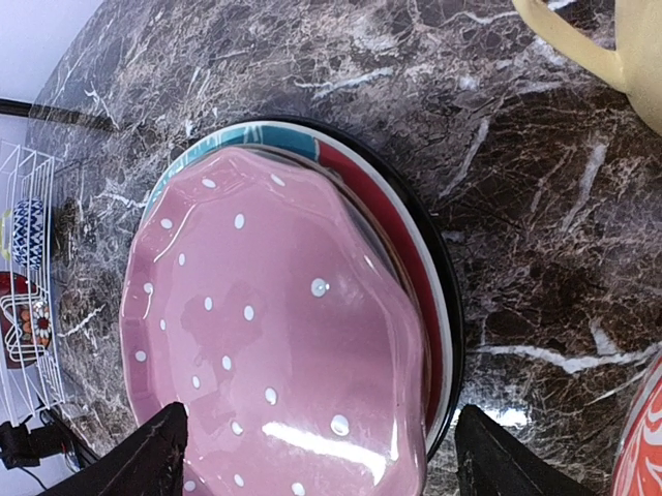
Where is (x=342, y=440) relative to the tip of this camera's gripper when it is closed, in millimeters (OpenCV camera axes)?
(7, 16, 20)

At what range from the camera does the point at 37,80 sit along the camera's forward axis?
56.0 centimetres

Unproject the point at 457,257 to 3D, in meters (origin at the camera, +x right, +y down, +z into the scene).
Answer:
(0.060, 0.004, 0.148)

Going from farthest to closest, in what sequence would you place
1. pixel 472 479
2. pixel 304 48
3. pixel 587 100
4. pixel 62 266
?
pixel 62 266, pixel 304 48, pixel 587 100, pixel 472 479

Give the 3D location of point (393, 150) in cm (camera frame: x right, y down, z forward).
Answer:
(3.4, -4.7, 16.3)

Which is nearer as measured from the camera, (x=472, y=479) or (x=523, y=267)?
(x=472, y=479)

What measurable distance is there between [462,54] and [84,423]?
0.63 metres

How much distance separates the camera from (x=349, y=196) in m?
0.13

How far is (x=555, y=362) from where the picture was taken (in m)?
0.12

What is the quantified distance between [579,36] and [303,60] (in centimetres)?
15.0

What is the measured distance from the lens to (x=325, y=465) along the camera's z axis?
0.386 feet

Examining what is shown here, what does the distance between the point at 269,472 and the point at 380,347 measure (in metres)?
0.09

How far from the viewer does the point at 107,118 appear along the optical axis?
33.2cm

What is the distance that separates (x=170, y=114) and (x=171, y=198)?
5.23 inches

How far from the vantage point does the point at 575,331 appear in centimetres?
11.9

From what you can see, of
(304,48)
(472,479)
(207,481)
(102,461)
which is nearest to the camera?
(102,461)

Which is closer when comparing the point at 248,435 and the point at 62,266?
the point at 248,435

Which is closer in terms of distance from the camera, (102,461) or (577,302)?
(102,461)

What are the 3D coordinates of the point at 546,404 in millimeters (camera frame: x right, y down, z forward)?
(99, 69, 124)

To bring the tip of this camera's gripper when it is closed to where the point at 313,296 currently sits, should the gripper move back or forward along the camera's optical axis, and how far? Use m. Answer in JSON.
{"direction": "forward", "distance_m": 0.029}

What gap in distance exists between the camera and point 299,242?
5.01 inches

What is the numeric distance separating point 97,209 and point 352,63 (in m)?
0.32

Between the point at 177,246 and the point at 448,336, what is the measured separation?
14.0 cm

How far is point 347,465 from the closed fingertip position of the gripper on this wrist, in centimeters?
3.4

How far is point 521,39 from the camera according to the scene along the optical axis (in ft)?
0.41

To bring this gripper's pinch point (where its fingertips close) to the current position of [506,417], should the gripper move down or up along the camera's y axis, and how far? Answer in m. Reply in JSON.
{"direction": "down", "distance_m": 0.025}

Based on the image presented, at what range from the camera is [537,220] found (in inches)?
5.06
